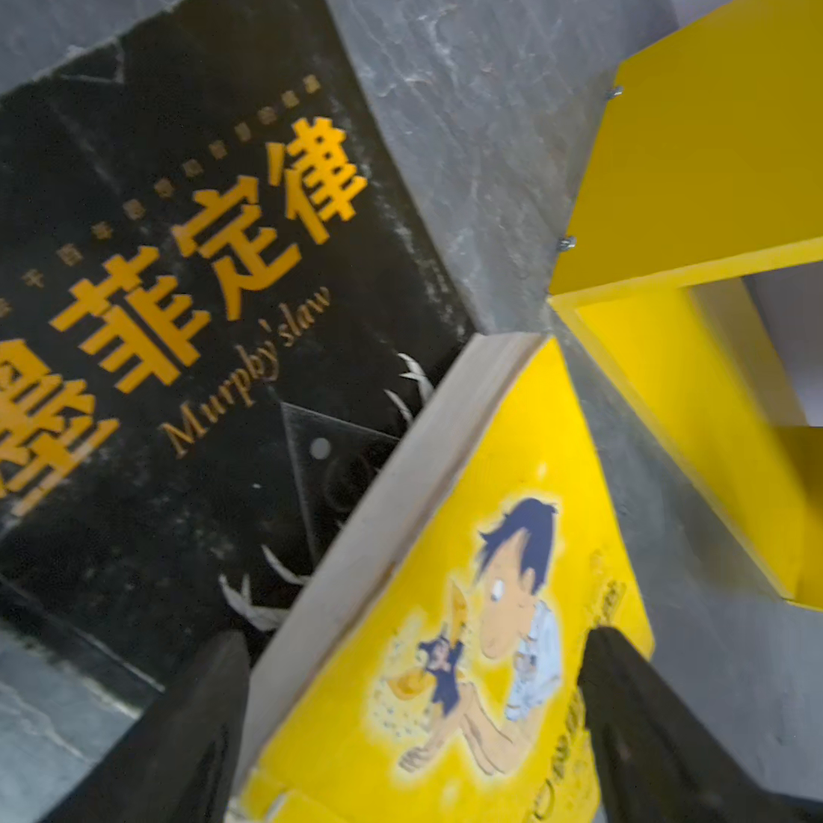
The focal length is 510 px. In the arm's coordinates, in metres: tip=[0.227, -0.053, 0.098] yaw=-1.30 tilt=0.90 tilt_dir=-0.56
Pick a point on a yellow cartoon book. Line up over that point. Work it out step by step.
Yellow cartoon book: pixel (415, 701)
Where the gripper would land: (258, 594)
Offset right in the image ≈ 0.037 m
Offset up in the image ≈ -0.031 m
Image right, in the arm's axes = (cos(yaw), sin(yaw)) = (cos(-1.30), sin(-1.30)) = (0.267, -0.964)
Image up, in the arm's axes = (-sin(yaw), cos(yaw)) = (0.964, 0.267)
Move = offset right × image right + offset up × image up = 0.037 × (0.267, -0.964) + (-0.031) × (0.964, 0.267) = (-0.020, -0.044) m
Target = tip + move = (0.227, -0.053) + (-0.020, -0.044) = (0.207, -0.097) m
Length of the move = √((-0.020)² + (-0.044)²) = 0.048 m
Lined up to begin with (within 0.02 m)? 0.048 ≥ 0.02, so no
